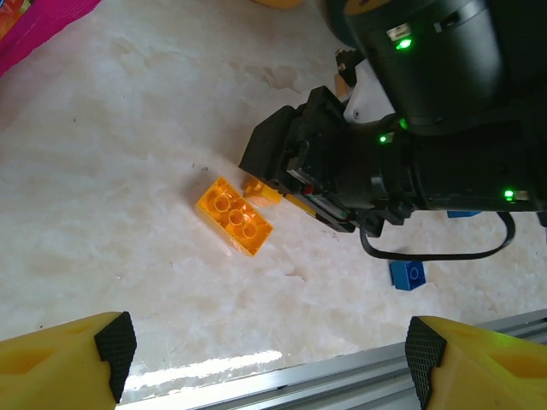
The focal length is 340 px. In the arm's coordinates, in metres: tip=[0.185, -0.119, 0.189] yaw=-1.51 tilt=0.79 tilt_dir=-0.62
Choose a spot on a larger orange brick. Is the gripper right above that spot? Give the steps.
Larger orange brick: pixel (233, 216)
Where the gripper would land: (136, 280)
Offset right in the image ≈ 0.067 m
Offset up in the image ≈ 0.049 m
Image right, in the arm's axes = (cos(yaw), sin(yaw)) = (cos(-1.51), sin(-1.51)) = (0.061, -0.998)
Image up, in the arm's axes = (-sin(yaw), cos(yaw)) = (0.998, 0.061)
Move = offset right * image right + offset up * image up = 0.067 * (0.061, -0.998) + 0.049 * (0.998, 0.061) = (0.053, -0.064) m
New position = tip + move = (0.185, -0.119) + (0.053, -0.064) = (0.238, -0.183) m
Distance to move = sqrt(0.053^2 + (-0.064)^2) = 0.083 m
Lined up (within 0.02 m)? 0.083 >= 0.02, so no
